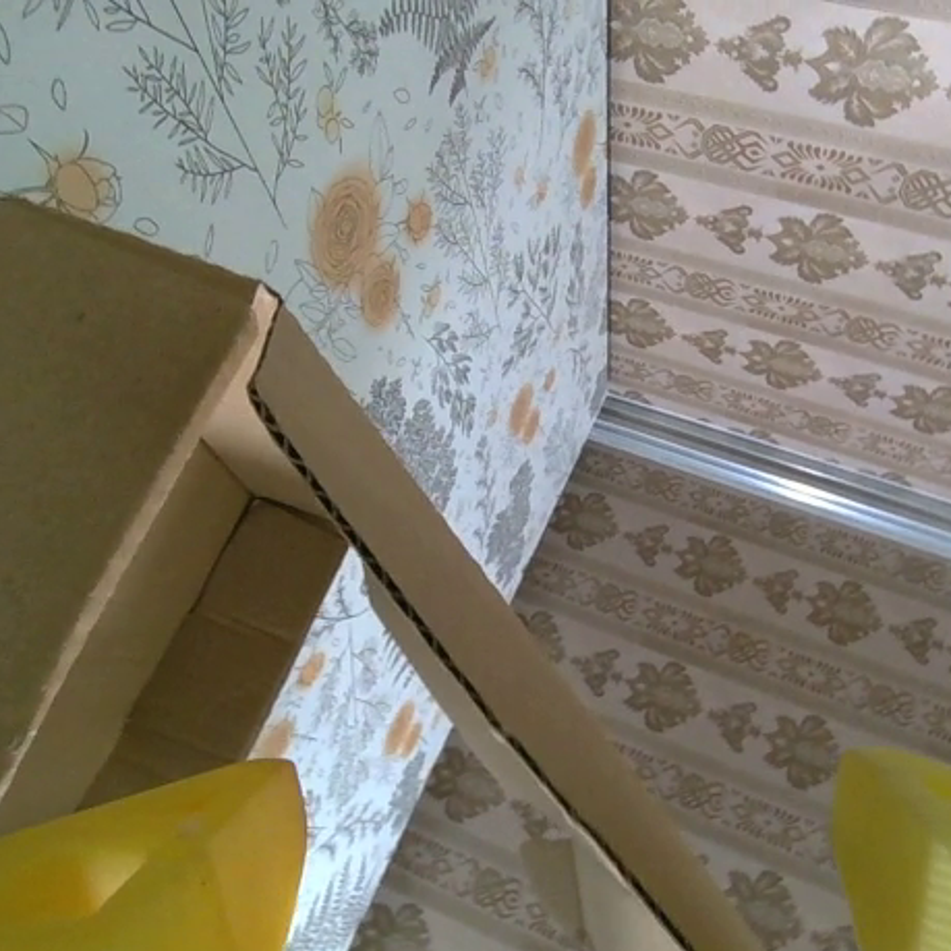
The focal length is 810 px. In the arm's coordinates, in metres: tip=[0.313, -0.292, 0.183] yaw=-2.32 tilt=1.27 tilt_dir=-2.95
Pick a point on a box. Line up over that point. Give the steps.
Box: at (135, 475)
Spot straight below the gripper: left of the picture
Offset right in the picture ≈ 0.015 m
Offset up in the picture ≈ 0.011 m
Picture right, in the arm's axes = (cos(yaw), sin(yaw)) = (cos(-2.32), sin(-2.32)) = (-0.681, -0.732)
Picture up, in the arm's axes = (-sin(yaw), cos(yaw)) = (0.732, -0.681)
Move = offset right × picture right + offset up × picture up = 0.015 × (-0.681, -0.732) + 0.011 × (0.732, -0.681) = (-0.002, -0.018) m
Goal = tip + move = (0.313, -0.292) + (-0.002, -0.018) = (0.311, -0.310) m
Length of the move = √((-0.002)² + (-0.018)²) = 0.018 m
Lined up already (within 0.02 m)? 0.018 < 0.02, so yes
